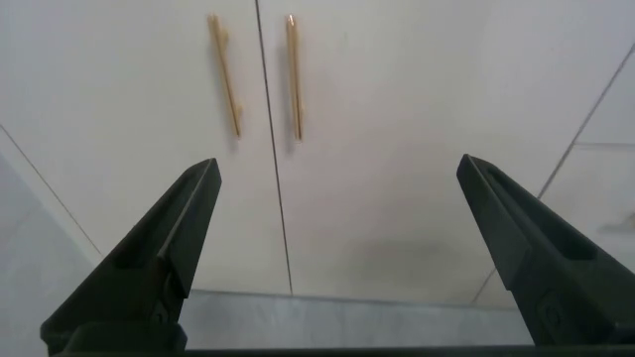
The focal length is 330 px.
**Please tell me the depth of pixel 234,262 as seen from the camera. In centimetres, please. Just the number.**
66.9

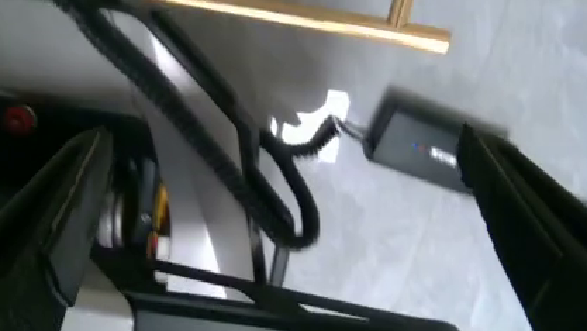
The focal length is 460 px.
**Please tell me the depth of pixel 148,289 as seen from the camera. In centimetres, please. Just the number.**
29.0

